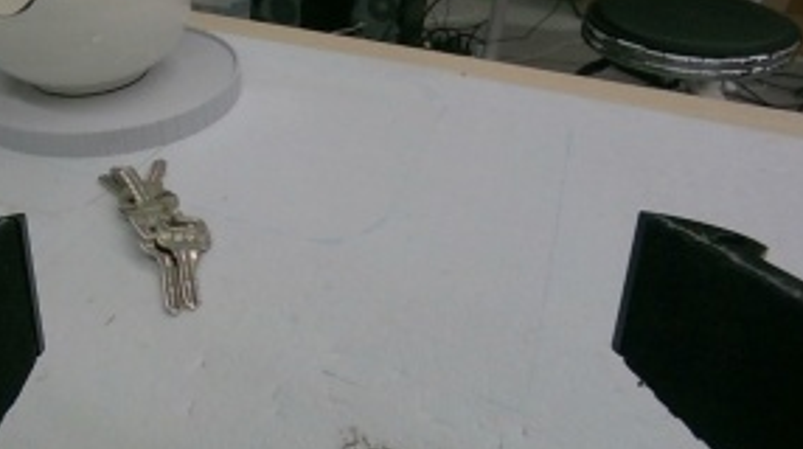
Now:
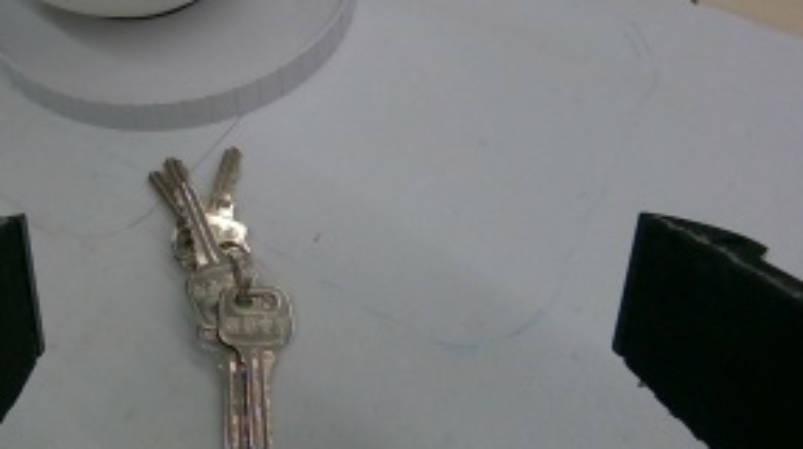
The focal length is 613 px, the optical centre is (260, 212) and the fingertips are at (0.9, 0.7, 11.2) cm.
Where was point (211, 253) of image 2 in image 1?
[148, 199]
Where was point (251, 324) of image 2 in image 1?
[180, 235]
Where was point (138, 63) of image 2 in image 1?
[89, 114]
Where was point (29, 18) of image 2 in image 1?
[6, 99]
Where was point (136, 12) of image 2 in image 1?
[87, 82]
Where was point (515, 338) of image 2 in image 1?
[367, 234]
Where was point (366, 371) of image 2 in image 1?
[266, 258]
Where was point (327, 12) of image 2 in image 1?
[221, 81]
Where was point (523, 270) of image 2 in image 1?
[368, 201]
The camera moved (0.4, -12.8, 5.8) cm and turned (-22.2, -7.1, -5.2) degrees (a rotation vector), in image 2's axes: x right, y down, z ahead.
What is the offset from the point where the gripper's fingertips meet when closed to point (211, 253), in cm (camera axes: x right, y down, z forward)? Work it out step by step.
In image 1: (148, 199)
Lens distortion: small
With the camera's turn undone = (148, 199) rotated by (22.2, 7.1, 5.2) degrees = (233, -59)
Shift in y = -59 - 253 = -312 px
Pixels from centre = -59 - 212 = -271 px
Depth = (focal length × move down - pixels from centre × move ahead) / shift = (613 × (-12.8) - (-271) × 5.8) / (-312) = (-7846.4 - (-1571.8)) / (-312) = -6274.6 / (-312) = 20.1 cm
Right of the camera = (x - centre x) × depth / focal length = (211 - 260) × 20.1 / 613 = -1.6 cm
Down from the camera = (y - centre y) × depth / focal length = (253 - 212) × 20.1 / 613 = 1.3 cm
Offset = (right, down, depth) - fingertips = (-1.6, 1.3, 20.1) - (0.9, 0.7, 11.2) = (-2.5, 0.6, 8.9) cm
Between the fingers? no
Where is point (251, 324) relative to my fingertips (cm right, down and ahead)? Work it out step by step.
In image 1: (180, 235)
Lens distortion: small
With the camera's turn undone = (180, 235) rotated by (22.2, 7.1, 5.2) degrees = (264, -15)
Shift in y = -15 - 324 = -339 px
Pixels from centre = -15 - 212 = -227 px
Depth = (focal length × move down - pixels from centre × move ahead) / shift = (613 × (-12.8) - (-227) × 5.8) / (-339) = (-7846.4 - (-1316.6)) / (-339) = -6529.8 / (-339) = 19.3 cm
Right of the camera = (x - centre x) × depth / focal length = (251 - 260) × 19.3 / 613 = -0.3 cm
Down from the camera = (y - centre y) × depth / focal length = (324 - 212) × 19.3 / 613 = 3.5 cm
Offset = (right, down, depth) - fingertips = (-0.3, 3.5, 19.3) - (0.9, 0.7, 11.2) = (-1.2, 2.8, 8.1) cm
Between the fingers? no
